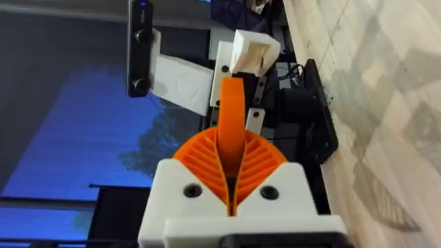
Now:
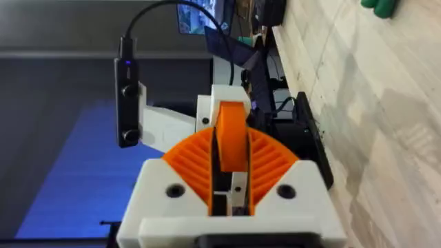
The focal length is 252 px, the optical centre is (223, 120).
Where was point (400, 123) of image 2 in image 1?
[422, 82]
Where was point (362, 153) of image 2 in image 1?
[374, 116]
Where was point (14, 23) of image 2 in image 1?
out of view
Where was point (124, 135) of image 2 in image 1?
[134, 83]
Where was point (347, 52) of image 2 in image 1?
[370, 13]
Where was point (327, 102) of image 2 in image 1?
[340, 68]
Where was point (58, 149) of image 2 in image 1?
[46, 110]
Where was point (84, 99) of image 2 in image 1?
[74, 61]
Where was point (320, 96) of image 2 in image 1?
[332, 62]
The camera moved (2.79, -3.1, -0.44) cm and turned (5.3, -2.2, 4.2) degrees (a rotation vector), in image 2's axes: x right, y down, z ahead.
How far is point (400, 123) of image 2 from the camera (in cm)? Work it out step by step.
Same point in image 1: (422, 82)
Lens distortion: small
Without the rotation = (422, 82) rotated by (-5.3, 2.2, -4.2) degrees = (433, 90)
Disparity in x = 433 - 400 = 33 px
Pixels from centre = 433 - 223 = 210 px
Depth = (focal length · move right - pixels from centre · move ahead) / disparity = (252 · 2.79 - 210 · (-0.44)) / 33 = (703.08 - (-92.4)) / 33 = 795.48 / 33 = 24.1 cm
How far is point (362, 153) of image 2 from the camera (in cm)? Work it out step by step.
Same point in image 1: (374, 116)
Lens distortion: small
Without the rotation = (374, 116) rotated by (-5.3, 2.2, -4.2) degrees = (388, 128)
Disparity in x = 388 - 362 = 26 px
Pixels from centre = 388 - 223 = 165 px
Depth = (focal length · move right - pixels from centre · move ahead) / disparity = (252 · 2.79 - 165 · (-0.44)) / 26 = (703.08 - (-72.6)) / 26 = 775.68 / 26 = 29.8 cm
